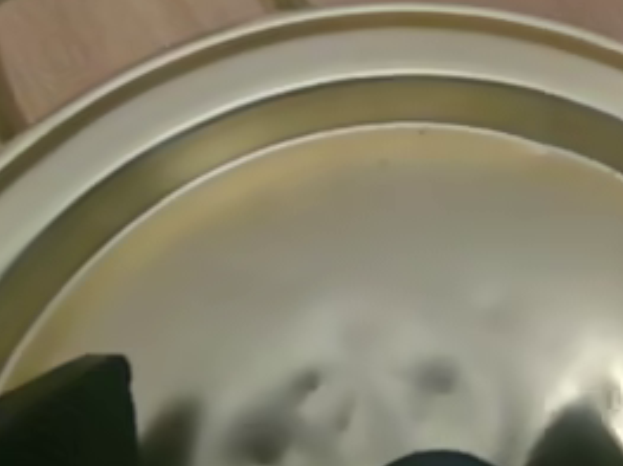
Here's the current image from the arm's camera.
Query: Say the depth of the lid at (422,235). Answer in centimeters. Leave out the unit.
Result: 14.3
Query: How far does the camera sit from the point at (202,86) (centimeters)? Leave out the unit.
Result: 14.7
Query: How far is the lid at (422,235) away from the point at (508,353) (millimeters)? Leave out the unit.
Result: 23
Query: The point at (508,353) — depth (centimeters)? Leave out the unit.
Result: 13.3
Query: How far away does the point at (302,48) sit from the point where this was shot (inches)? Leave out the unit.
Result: 5.8
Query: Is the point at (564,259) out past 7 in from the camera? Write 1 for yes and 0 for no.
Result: 0
